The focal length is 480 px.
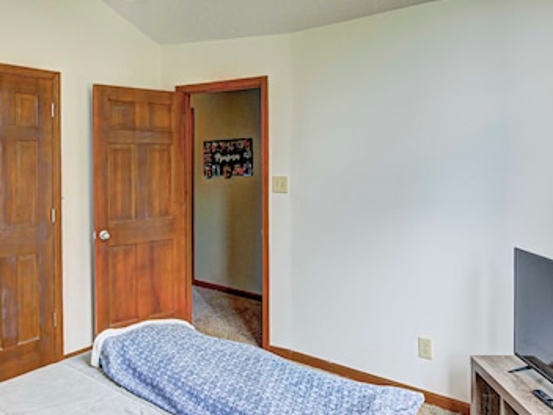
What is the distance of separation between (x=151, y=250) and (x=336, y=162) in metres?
1.57

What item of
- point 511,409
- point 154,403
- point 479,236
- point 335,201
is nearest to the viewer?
point 154,403

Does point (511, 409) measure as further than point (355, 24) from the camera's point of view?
No

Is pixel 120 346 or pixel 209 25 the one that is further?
pixel 209 25

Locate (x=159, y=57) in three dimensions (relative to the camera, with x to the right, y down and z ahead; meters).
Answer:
(-0.96, -1.23, 3.76)

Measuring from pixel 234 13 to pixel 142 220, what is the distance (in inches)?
64.9

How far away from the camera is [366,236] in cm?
303

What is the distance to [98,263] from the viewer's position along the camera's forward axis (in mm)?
3322

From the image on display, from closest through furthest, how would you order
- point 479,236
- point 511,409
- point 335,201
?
1. point 511,409
2. point 479,236
3. point 335,201

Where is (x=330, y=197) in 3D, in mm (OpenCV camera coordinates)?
(349, -77, 3159)

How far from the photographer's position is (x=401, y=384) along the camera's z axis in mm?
2987

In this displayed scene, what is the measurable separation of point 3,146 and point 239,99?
8.16ft

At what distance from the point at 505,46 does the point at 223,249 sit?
3468 millimetres

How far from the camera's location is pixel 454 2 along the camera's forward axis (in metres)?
2.59

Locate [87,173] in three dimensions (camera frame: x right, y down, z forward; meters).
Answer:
(-1.35, -0.25, 3.32)

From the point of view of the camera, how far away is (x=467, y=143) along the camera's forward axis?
2.63 meters

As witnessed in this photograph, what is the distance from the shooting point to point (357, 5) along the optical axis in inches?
110

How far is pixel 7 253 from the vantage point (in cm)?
290

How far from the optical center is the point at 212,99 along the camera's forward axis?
4.97 m

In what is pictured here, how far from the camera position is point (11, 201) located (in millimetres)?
2890

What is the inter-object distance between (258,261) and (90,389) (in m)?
3.20

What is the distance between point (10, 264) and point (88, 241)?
0.56m

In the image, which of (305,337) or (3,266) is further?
(305,337)
